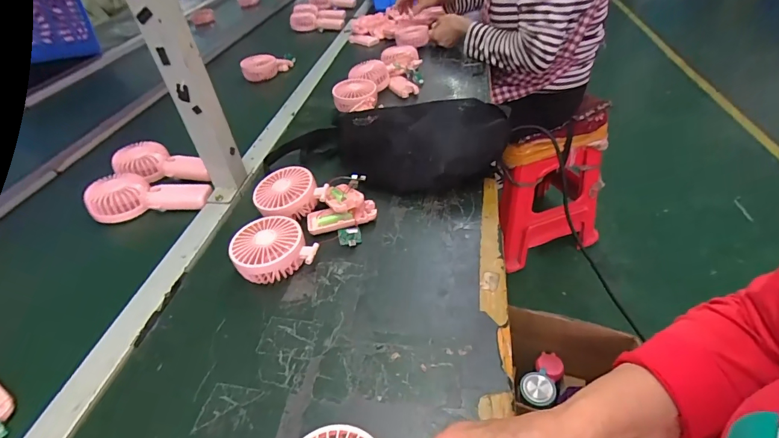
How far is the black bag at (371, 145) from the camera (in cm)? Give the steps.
Edges: (265, 168), (507, 137)
Physical span: about 37.5 cm
Apparent span = sqrt((507 - 265)^2 + (168 - 137)^2) = 244 px
Focal length: about 400 px
Depth = focal length * physical span / apparent span = 400 * 37.5 / 244 = 61.5 cm
